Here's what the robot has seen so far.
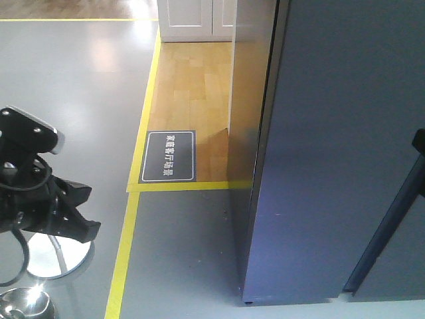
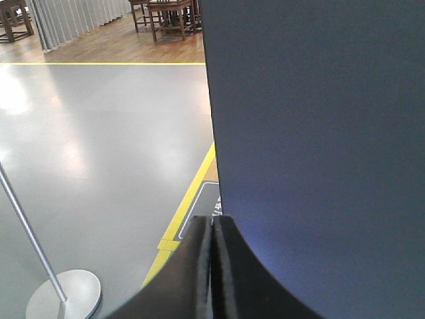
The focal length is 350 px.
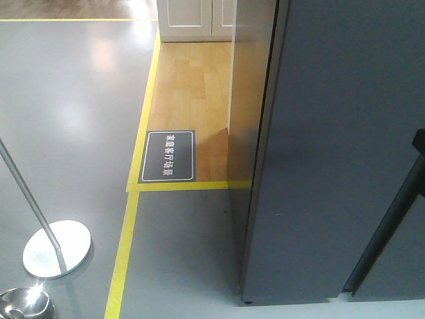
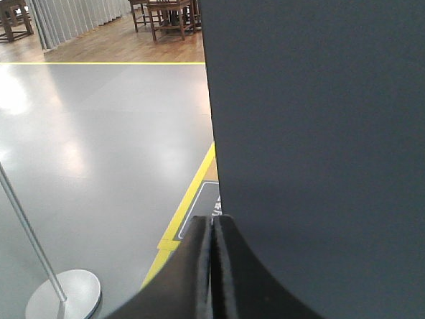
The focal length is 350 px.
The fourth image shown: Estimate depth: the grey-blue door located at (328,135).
Approx. 0.438 m
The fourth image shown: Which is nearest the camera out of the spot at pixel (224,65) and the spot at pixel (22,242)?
The spot at pixel (224,65)
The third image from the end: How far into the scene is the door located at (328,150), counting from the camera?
Approx. 0.451 m
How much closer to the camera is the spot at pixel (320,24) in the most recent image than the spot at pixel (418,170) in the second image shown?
0.062 m
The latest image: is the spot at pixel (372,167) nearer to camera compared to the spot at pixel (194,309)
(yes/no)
No
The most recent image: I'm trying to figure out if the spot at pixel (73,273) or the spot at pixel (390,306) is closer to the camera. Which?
The spot at pixel (390,306)
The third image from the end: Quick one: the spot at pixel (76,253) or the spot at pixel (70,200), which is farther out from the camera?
The spot at pixel (70,200)
